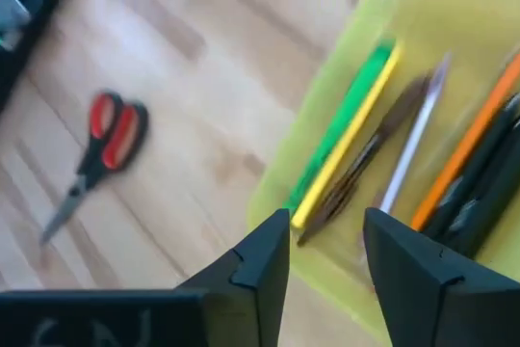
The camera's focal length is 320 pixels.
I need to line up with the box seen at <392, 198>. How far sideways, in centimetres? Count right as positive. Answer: 4.6
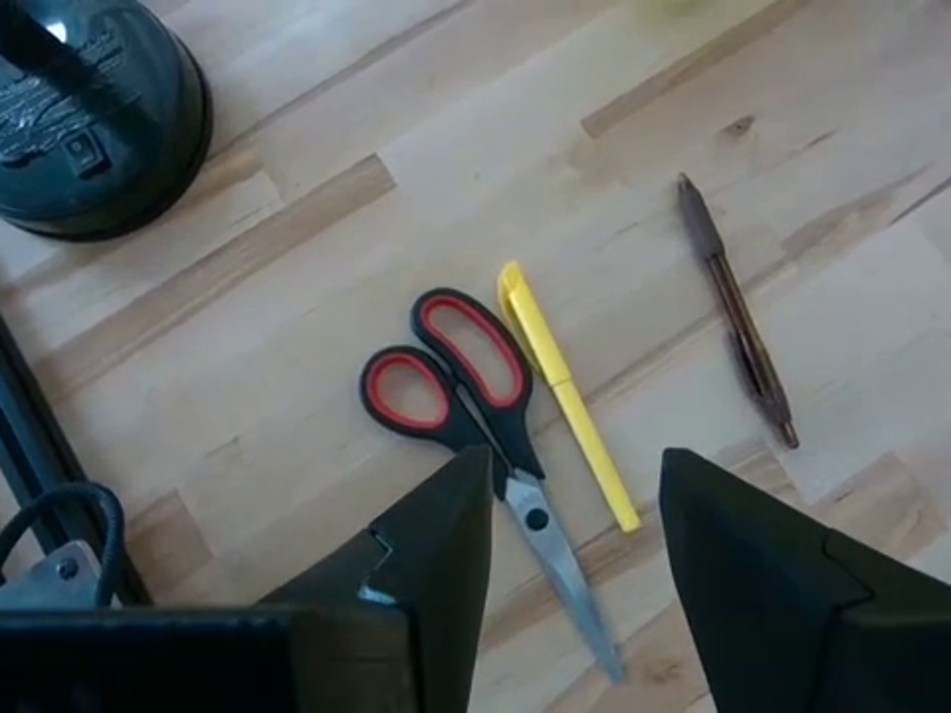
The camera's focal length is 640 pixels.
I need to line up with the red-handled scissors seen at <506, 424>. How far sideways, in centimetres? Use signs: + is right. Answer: -1.7
